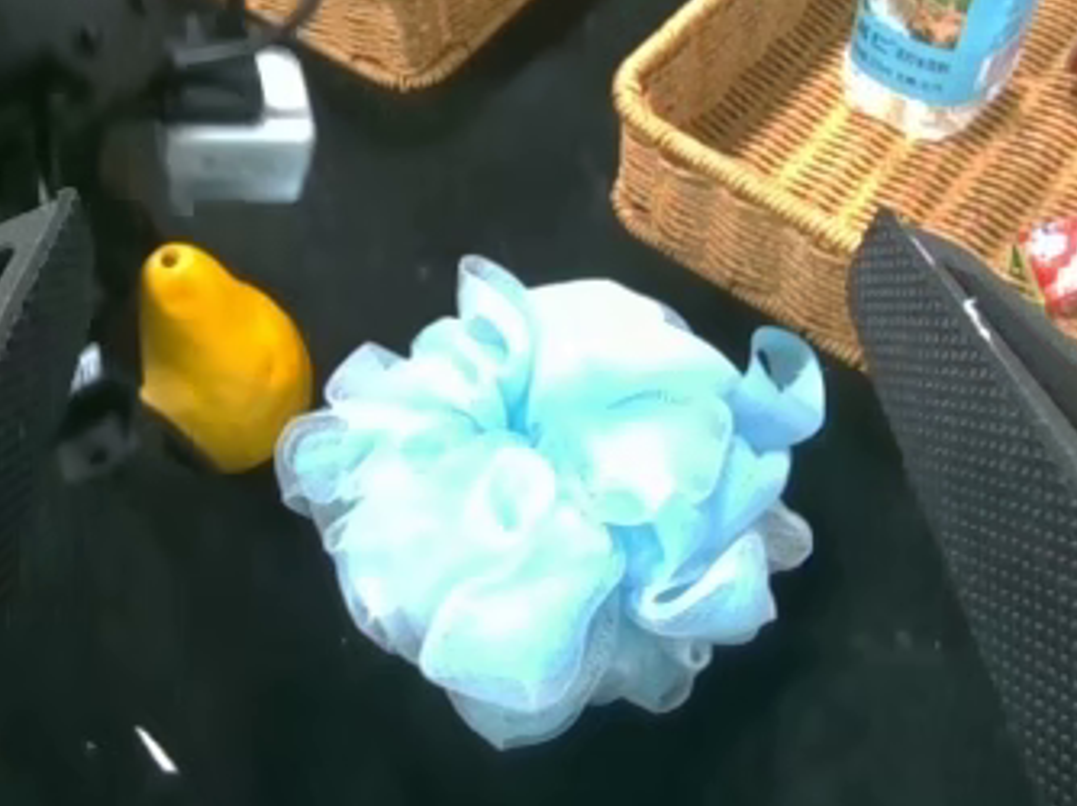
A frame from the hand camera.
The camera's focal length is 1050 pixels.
* **the puff breadth (centimetres):** 12
* **viewer distance to the pear (centimetres):** 37
